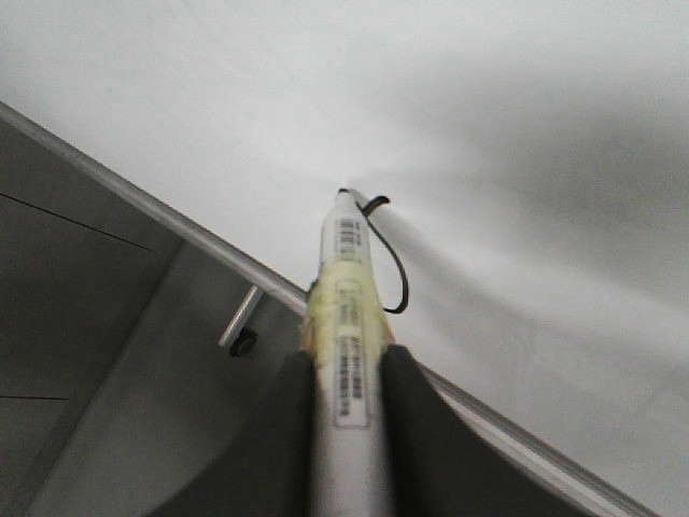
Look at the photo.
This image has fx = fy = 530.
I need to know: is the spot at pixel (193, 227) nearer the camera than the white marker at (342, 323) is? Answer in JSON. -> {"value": false}
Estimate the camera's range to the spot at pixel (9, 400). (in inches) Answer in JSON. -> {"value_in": 45.3}
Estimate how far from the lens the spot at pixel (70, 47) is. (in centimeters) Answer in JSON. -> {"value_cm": 27.1}
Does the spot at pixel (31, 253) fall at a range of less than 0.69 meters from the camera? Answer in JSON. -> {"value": false}
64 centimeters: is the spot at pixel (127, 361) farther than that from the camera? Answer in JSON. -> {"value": true}
